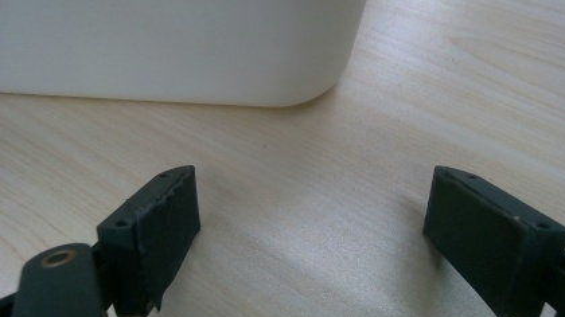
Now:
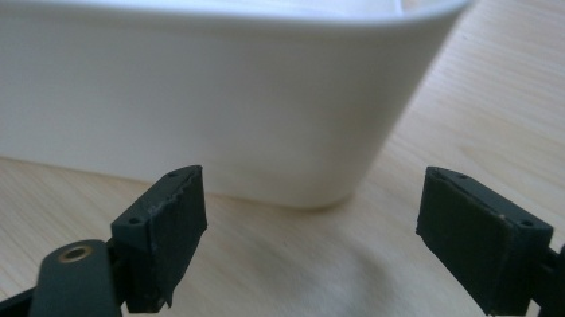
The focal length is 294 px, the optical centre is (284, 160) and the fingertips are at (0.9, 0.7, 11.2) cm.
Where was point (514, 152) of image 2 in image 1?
[508, 38]
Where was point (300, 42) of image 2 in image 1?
out of view
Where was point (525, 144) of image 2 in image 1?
[520, 29]
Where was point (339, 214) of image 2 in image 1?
[320, 112]
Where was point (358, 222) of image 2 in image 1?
[342, 118]
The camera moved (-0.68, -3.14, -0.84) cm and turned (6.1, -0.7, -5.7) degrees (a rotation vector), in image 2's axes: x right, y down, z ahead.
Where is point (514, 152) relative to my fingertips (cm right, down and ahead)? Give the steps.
Match in image 1: (508, 38)
Lens distortion: small
With the camera's turn undone = (508, 38) rotated by (-6.1, 0.7, 5.7) degrees = (515, 94)
Shift in y = 94 − 152 = -58 px
Pixels from centre = 94 − 160 = -66 px
Depth = (focal length × move down − pixels from centre × move ahead) / shift = (294 × (-3.14) − (-66) × (-0.84)) / (-58) = (-923.16 − 55.44) / (-58) = -978.6 / (-58) = 16.9 cm
Right of the camera ≈ 13.4 cm
Down from the camera ≈ -0.5 cm
From the fingertips = (right, down, depth) − fingertips = (13.4, -0.5, 16.9) − (0.9, 0.7, 11.2) = (12.5, -1.2, 5.7) cm
Between the fingers? no
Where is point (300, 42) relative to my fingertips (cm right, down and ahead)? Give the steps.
Match in image 1: out of view, so can't triangulate
Estimated depth ≈ 8.2 cm
Right of the camera = (x − centre x) × depth / focal length = (300 − 284) × 8.2 / 294 = 0.4 cm
Down from the camera = (y − centre y) × depth / focal length = (42 − 160) × 8.2 / 294 = -3.3 cm
From the fingertips = (right, down, depth) − fingertips = (0.4, -3.3, 8.2) − (0.9, 0.7, 11.2) = (-0.5, -4.0, -3.0) cm
Between the fingers? no
